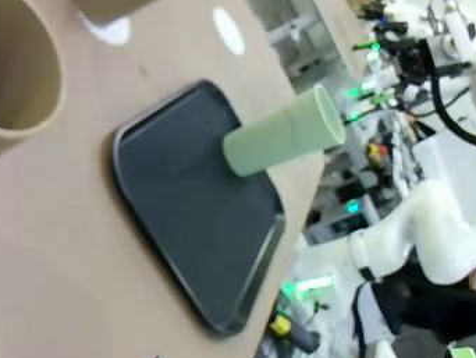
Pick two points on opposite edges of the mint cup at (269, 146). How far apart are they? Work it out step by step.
Actual span ≈ 17.1 cm
Edge pixels: (232, 167), (335, 110)
Span in the image = √((335 − 232)² + (167 − 110)²) = 118 px
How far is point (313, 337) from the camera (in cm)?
102.0
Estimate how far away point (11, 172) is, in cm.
37.3
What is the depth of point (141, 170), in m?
0.53
